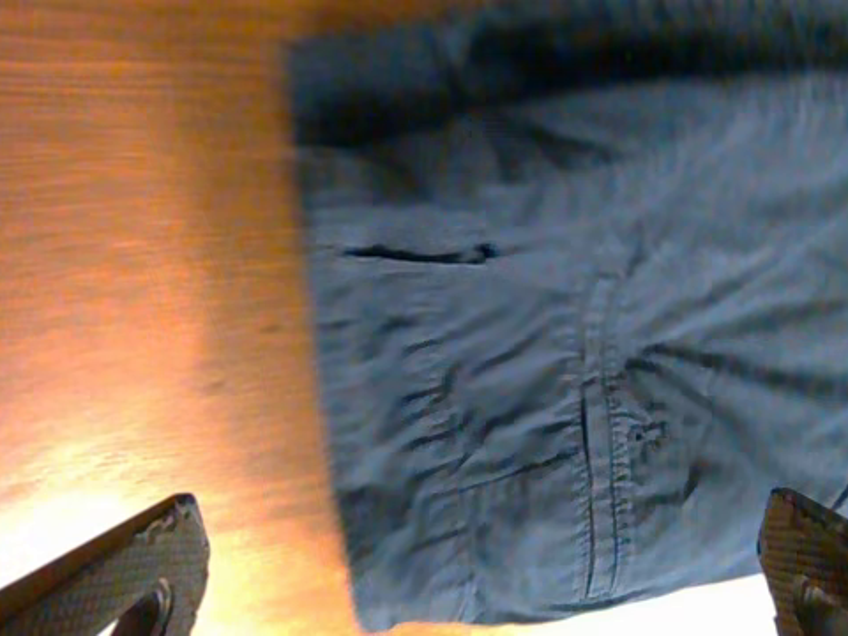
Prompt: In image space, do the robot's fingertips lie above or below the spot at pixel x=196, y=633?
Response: Above.

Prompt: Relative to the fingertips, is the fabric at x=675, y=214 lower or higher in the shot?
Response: Higher.

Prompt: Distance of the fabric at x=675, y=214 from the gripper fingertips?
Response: 0.159 m.

